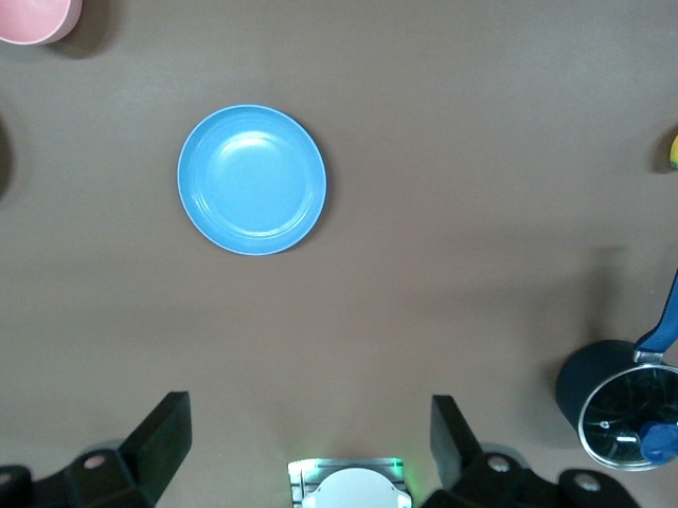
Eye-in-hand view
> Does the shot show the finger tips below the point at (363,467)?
no
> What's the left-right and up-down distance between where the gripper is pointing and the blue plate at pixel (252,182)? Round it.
left: 0.11 m; up: 0.11 m
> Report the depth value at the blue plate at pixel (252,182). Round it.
approx. 0.56 m
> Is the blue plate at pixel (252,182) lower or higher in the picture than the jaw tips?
higher
